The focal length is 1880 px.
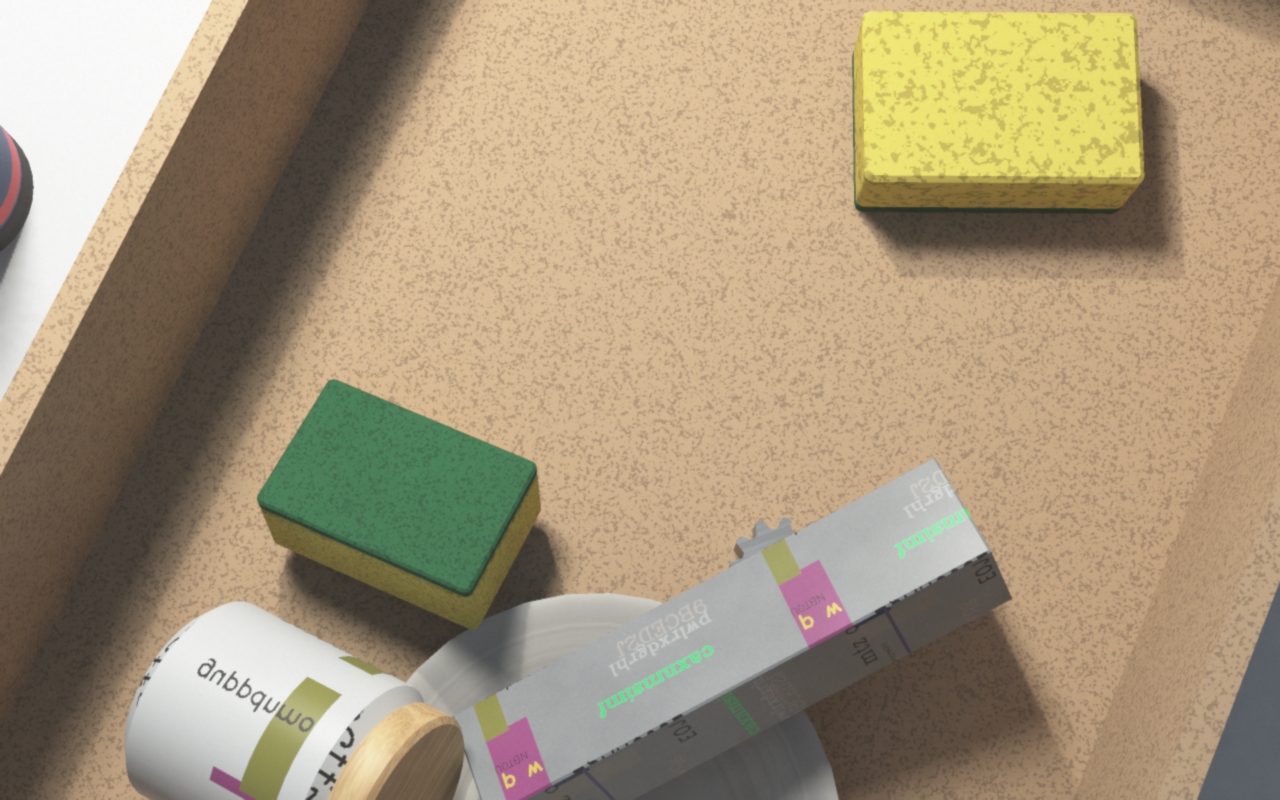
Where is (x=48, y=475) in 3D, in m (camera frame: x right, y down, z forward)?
(-0.204, 0.026, 0.647)

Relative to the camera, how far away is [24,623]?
68.4 cm

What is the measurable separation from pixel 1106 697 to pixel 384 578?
10.76 inches

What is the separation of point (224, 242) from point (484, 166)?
0.107m

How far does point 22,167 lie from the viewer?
2.429ft

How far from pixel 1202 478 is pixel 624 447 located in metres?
0.221

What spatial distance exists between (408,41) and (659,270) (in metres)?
0.140

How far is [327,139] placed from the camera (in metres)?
0.752

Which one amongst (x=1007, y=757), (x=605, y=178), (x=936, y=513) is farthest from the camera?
(x=605, y=178)

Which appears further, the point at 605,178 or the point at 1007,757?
the point at 605,178

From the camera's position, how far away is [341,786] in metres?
0.605

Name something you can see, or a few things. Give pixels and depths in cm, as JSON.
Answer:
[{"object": "sponge", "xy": [996, 112], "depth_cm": 71.0}]

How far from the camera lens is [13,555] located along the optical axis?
2.121 feet

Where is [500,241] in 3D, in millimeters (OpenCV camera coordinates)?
(-55, -63, 743)

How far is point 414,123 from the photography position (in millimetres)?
753

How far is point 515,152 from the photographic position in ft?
2.463

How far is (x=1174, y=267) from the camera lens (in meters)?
0.740

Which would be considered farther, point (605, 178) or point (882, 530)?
point (605, 178)
